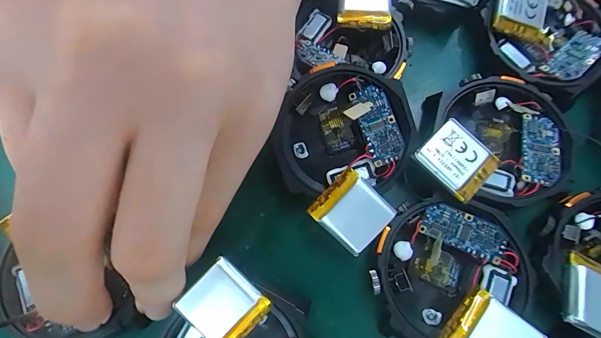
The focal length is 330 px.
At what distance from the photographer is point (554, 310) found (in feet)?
0.327

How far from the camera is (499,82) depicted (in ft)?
0.402

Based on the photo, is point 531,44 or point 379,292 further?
point 531,44

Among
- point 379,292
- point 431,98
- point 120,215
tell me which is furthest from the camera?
point 431,98

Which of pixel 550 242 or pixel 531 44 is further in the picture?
pixel 531 44

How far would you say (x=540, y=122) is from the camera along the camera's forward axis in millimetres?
120

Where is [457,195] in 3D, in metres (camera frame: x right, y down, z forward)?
(0.052, 0.009, 0.107)

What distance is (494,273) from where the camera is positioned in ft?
0.356

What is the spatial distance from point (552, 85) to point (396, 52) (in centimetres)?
5.9

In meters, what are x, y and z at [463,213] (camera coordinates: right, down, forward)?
(0.055, 0.015, 0.109)

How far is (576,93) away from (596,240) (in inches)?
2.15

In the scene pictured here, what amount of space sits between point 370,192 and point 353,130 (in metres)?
0.024

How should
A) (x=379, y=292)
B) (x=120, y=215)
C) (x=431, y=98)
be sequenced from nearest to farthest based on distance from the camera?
(x=120, y=215) < (x=379, y=292) < (x=431, y=98)

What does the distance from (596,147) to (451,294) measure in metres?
0.072

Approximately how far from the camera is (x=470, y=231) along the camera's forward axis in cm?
10.9

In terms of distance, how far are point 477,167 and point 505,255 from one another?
30 mm

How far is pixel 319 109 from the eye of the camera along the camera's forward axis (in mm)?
119

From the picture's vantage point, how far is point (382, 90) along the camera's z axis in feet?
0.375

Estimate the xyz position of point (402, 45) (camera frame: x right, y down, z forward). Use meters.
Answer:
(0.040, -0.049, 0.128)

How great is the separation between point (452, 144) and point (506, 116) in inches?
1.29

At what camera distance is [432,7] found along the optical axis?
0.134 meters

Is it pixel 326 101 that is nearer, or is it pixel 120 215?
pixel 120 215

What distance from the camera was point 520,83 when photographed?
0.122 meters
